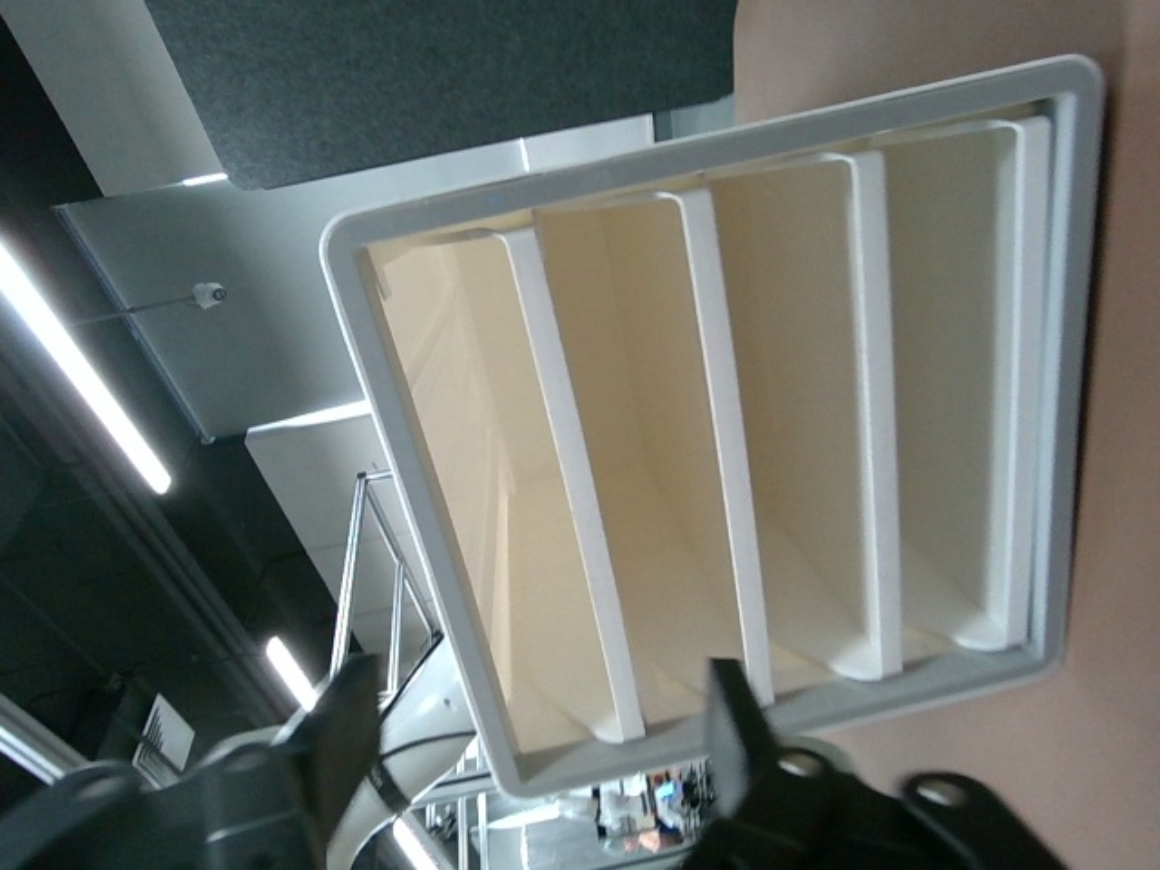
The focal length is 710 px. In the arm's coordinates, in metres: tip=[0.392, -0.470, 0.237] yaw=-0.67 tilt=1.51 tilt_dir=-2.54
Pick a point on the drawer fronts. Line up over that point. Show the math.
Drawer fronts: pixel (725, 452)
Spot straight below the gripper: right of the image
Gap right in the image ≈ -0.071 m
Gap up in the image ≈ -0.124 m
Image right, in the arm's axes = (cos(yaw), sin(yaw)) = (cos(-0.67), sin(-0.67)) = (0.784, -0.621)
Image up, in the arm's axes = (-sin(yaw), cos(yaw)) = (0.621, 0.784)
Move = gap right × image right + gap up × image up = -0.071 × (0.784, -0.621) + (-0.124) × (0.621, 0.784) = (-0.133, -0.053) m
Goal = tip + move = (0.392, -0.470) + (-0.133, -0.053) = (0.259, -0.523) m
Length of the move = √((-0.133)² + (-0.053)²) = 0.143 m
Lined up before moving (within 0.02 m)? 0.143 ≥ 0.02, so no
